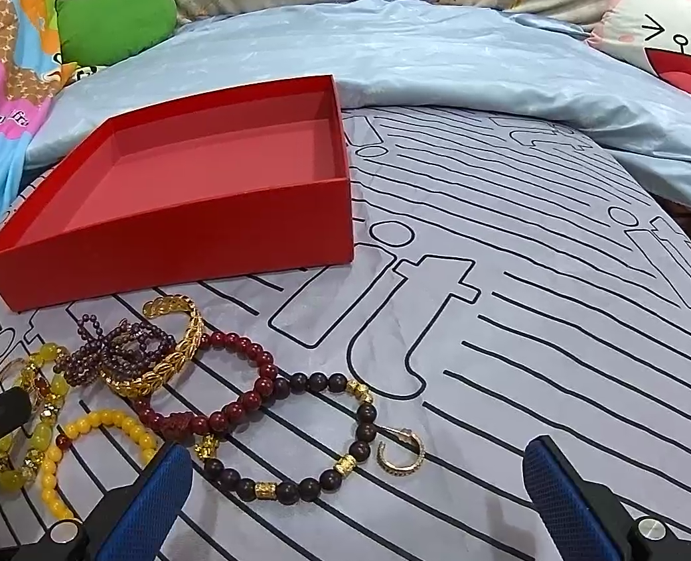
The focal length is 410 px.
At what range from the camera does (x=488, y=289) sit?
20.2 cm

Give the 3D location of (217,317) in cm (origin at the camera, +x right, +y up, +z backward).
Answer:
(-6.5, -1.8, -20.0)

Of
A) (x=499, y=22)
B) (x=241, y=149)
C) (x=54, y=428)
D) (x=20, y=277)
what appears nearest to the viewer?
(x=54, y=428)

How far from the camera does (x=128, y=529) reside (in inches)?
2.64

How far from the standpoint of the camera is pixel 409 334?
0.184 metres

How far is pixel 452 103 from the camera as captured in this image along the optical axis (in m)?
0.397

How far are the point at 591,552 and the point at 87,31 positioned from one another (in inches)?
45.87

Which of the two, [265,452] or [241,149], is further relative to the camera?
[241,149]

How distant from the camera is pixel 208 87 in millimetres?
427

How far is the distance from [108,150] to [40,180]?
0.439ft

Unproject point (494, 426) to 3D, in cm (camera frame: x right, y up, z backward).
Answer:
(5.9, -5.6, -14.7)

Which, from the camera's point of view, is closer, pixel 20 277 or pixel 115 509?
pixel 115 509

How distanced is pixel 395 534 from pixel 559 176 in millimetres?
289

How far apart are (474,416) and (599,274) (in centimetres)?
12.4

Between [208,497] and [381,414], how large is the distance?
7.5 centimetres

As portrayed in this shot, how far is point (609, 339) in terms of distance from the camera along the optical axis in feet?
0.563

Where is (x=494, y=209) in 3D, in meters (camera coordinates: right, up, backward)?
(0.097, 0.048, -0.256)

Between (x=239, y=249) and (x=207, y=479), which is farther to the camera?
(x=239, y=249)

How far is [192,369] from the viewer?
0.178 metres

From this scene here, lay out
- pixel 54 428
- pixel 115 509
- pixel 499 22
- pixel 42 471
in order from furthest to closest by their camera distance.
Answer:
pixel 499 22
pixel 54 428
pixel 42 471
pixel 115 509

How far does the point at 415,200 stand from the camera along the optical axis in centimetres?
26.7

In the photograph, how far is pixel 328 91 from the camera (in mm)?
367

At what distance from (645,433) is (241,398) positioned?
0.172 metres
